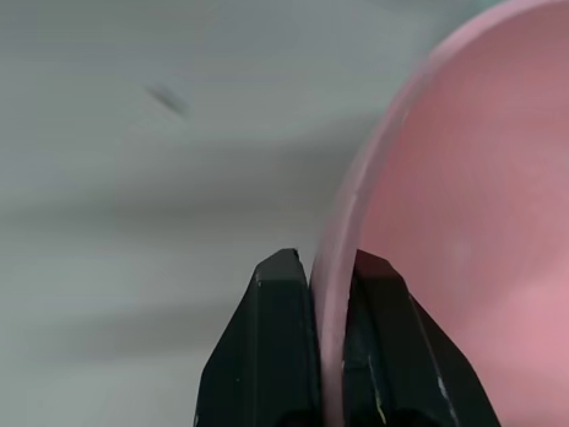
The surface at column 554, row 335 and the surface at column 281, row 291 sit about 0.104m from each other.
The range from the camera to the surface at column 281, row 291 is 0.071m.
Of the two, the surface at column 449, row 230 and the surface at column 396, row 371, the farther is the surface at column 449, row 230.
